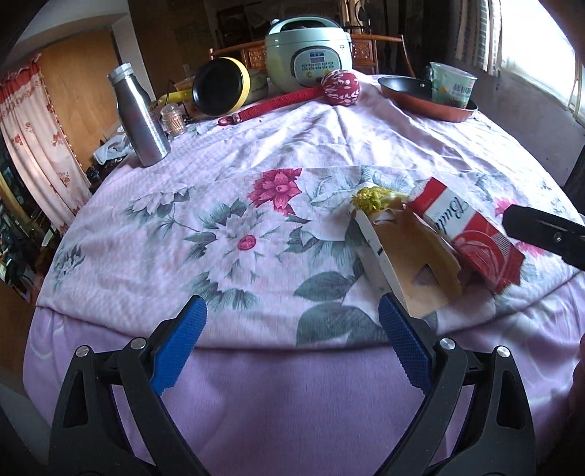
Relative to the camera, the spot at pixel (146, 212) sits at a depth of 9.5 inches.
Relative to the camera, the spot at pixel (307, 310) sits at a depth of 5.7 inches.
Relative to the camera, the spot at pixel (381, 350) sits at a depth of 4.8 inches.
Relative to the camera, the spot at pixel (319, 346) sits at a depth of 5.0 inches.
Relative to the camera, the spot at pixel (405, 322) sits at a depth of 3.2 inches.
Relative to the camera, the spot at pixel (199, 304) sits at a depth of 4.0 inches.
